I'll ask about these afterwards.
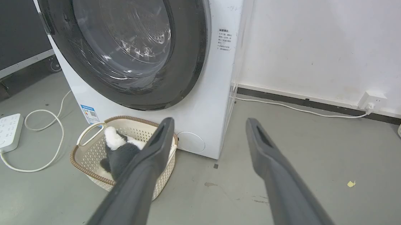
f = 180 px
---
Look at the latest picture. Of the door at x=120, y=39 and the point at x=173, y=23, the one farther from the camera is the door at x=120, y=39.
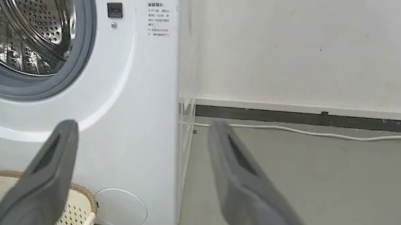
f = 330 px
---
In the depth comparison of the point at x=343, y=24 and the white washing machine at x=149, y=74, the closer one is the white washing machine at x=149, y=74.
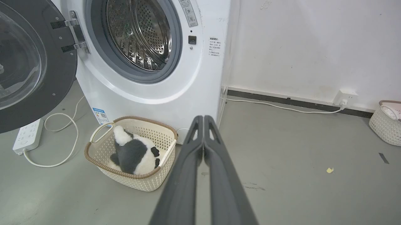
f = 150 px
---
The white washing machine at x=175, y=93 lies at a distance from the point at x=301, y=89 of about seven hundred ninety-nine millimetres.
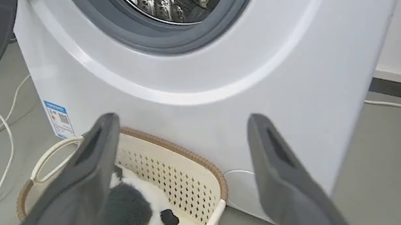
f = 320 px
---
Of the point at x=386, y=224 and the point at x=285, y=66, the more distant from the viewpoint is the point at x=386, y=224.
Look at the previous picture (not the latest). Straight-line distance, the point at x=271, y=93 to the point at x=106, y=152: nine hundred fifty-seven millimetres.
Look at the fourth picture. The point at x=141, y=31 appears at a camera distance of four hundred ninety-six millimetres.
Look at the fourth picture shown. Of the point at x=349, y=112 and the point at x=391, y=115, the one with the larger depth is the point at x=391, y=115.
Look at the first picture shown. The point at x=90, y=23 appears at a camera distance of five hundred fourteen millimetres.
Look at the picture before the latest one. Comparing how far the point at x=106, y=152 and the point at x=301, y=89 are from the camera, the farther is the point at x=301, y=89.
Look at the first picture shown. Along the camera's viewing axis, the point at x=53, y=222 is five hundred ten millimetres out.
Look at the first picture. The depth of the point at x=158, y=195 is five hundred eighty-nine millimetres.
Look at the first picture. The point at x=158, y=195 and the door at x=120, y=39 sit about five hundred eleven millimetres from each other.
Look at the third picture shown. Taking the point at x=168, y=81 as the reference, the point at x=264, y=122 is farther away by three hundred forty millimetres.
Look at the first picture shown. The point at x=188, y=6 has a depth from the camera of three hundred forty-seven millimetres.
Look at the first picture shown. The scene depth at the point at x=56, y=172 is six hundred forty millimetres.
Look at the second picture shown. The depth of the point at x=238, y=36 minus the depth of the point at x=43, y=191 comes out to nine hundred six millimetres.
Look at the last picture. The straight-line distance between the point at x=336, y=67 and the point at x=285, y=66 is fifty-four millimetres.
